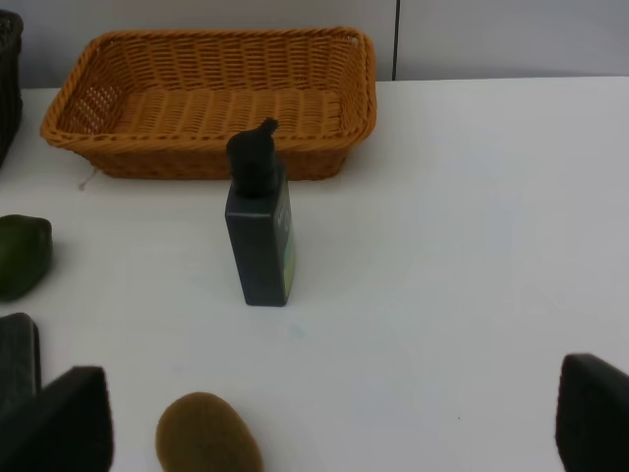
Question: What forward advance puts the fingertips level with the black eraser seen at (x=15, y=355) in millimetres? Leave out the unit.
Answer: 260

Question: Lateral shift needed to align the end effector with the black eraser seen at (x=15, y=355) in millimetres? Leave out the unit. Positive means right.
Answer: -212

